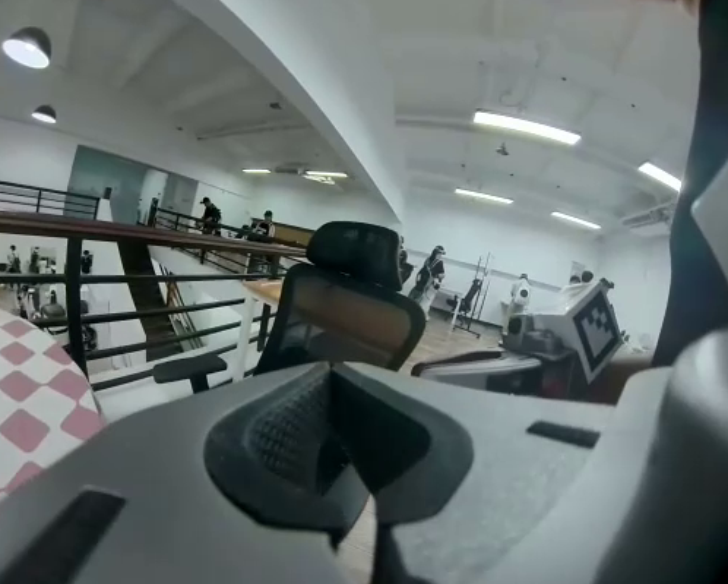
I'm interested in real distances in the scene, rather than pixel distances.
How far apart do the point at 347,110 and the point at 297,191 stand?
177.52 inches

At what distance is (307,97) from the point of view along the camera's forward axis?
1.172 meters

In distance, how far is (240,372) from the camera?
1.308 m

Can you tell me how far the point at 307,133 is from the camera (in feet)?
12.498

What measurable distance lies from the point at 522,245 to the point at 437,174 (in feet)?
9.051

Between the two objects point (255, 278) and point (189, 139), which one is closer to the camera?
point (255, 278)

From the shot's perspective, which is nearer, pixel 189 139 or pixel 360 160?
pixel 360 160

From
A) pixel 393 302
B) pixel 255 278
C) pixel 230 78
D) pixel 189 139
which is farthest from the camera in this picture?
pixel 189 139

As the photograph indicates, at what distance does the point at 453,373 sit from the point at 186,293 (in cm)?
526.0

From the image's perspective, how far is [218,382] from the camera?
1.223 meters

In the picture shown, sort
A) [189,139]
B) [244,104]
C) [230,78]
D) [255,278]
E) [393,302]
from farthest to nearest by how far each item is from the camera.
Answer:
[189,139] > [244,104] > [230,78] > [255,278] > [393,302]

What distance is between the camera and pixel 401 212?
5274 mm

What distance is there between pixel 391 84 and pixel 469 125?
4.541ft

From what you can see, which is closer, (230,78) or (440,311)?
(230,78)

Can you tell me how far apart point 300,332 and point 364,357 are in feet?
0.775

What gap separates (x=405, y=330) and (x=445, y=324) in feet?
14.383

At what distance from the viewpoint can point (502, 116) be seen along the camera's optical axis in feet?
5.492

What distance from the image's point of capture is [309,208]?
5704 mm

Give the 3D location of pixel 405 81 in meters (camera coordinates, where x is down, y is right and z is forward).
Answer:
(-2.822, 0.696, 2.208)

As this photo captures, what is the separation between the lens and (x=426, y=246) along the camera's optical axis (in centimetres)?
545.5

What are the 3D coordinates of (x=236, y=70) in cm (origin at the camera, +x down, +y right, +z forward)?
(-342.5, -189.5, 200.2)

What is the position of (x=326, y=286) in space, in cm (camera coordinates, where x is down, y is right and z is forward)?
(-1.9, -12.6, 73.8)

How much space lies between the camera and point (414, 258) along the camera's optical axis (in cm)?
553.0
